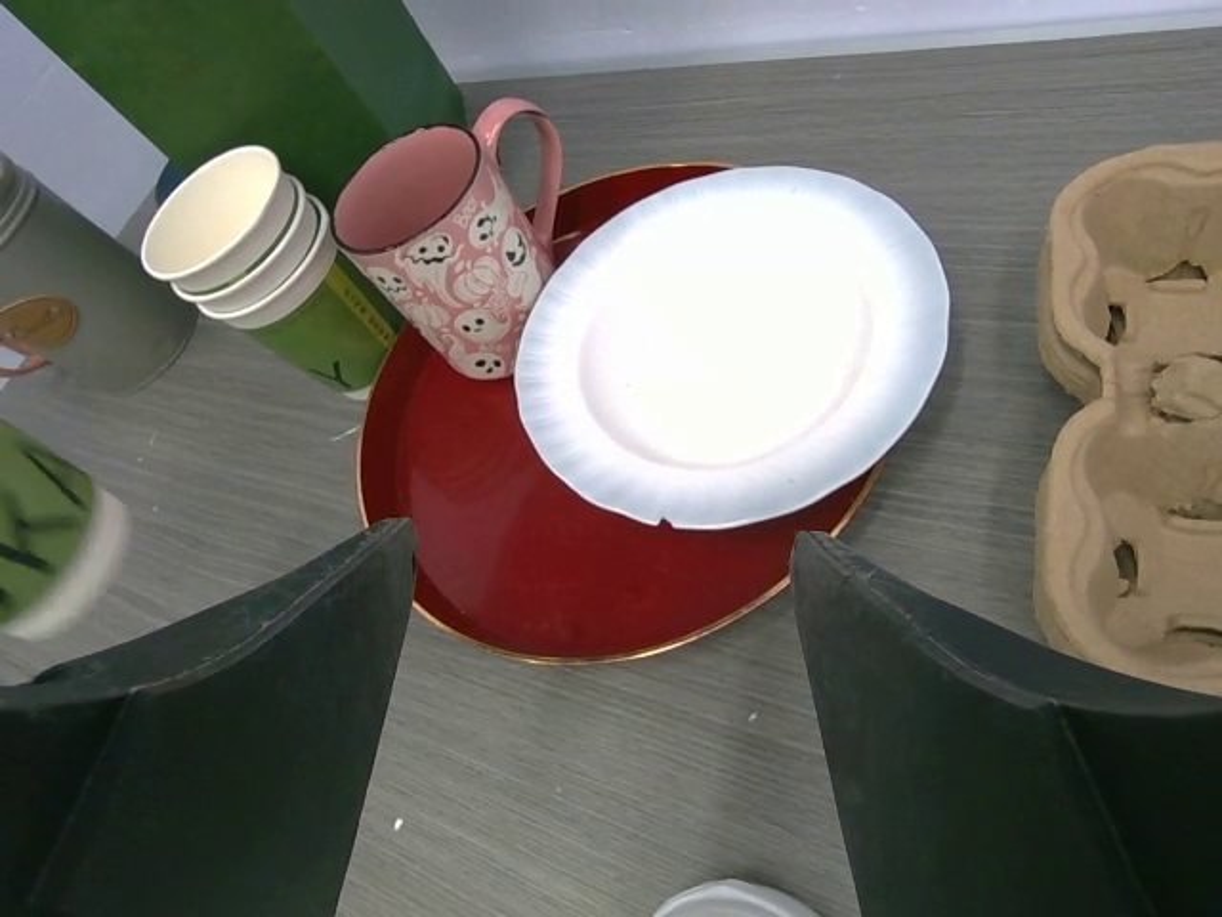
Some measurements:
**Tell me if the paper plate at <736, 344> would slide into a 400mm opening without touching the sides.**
yes

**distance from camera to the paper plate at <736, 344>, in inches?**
14.9in from the camera.

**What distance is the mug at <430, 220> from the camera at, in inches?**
It's 14.9in away.

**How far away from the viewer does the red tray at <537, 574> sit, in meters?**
Maybe 0.376m.

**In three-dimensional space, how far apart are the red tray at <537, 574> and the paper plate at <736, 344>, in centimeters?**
They're about 15.3cm apart.

